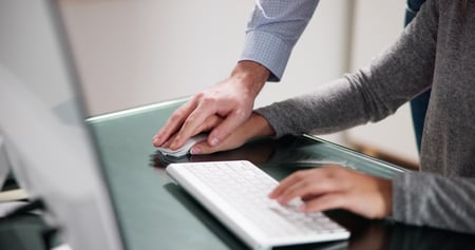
[INFO] estimated depth of the white computer mouse: 1.50 metres
[INFO] the surface at (62,30)/the surface at (414,83) closer to camera: the surface at (62,30)
[INFO] closer to camera (the surface at (221,100) vs the surface at (72,199)): the surface at (72,199)
[INFO] true distance the white computer mouse near (184,147) to the surface at (414,83): 0.44 metres
